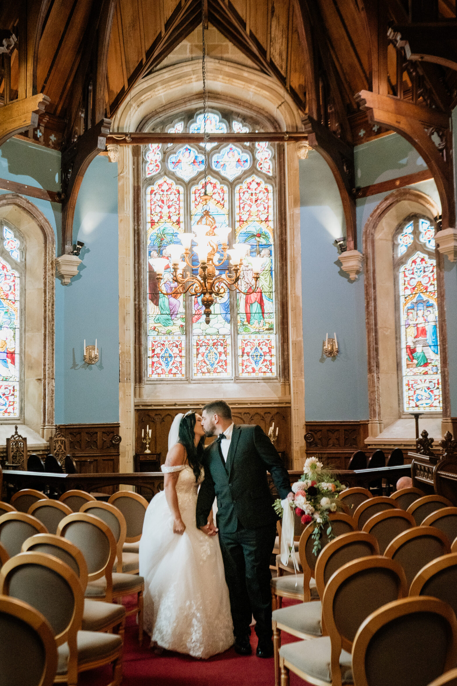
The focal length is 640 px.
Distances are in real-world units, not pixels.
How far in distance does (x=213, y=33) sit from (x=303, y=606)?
10733mm

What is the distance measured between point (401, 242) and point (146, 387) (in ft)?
16.6

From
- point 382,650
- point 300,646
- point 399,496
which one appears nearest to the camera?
point 382,650

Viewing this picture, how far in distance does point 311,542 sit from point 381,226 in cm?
814

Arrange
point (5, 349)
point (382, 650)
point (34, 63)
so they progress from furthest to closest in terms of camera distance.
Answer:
point (5, 349), point (34, 63), point (382, 650)

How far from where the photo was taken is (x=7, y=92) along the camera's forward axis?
9.07m

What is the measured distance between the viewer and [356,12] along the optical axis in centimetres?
985

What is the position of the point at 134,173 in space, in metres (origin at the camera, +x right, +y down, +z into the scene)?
(-1.74, -3.11, 11.84)

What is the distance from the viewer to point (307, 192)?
1114cm

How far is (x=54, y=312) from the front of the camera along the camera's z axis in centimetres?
1069

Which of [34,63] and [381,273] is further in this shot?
[381,273]

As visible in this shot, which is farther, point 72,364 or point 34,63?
point 72,364

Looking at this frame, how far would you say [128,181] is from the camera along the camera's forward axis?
11.4 m

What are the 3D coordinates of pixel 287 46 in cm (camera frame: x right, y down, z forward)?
(101, -513, 1114)

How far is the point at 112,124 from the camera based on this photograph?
11.3 metres

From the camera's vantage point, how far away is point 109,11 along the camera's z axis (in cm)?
961

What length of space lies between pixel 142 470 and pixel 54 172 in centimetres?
529

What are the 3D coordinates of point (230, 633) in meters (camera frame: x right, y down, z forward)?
(0.01, 1.76, 3.89)

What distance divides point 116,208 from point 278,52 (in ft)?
13.0

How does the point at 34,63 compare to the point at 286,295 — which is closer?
the point at 34,63

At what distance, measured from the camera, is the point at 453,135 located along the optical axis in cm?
912

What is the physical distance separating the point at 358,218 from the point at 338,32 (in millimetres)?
2985

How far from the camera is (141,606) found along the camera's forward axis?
4.11m
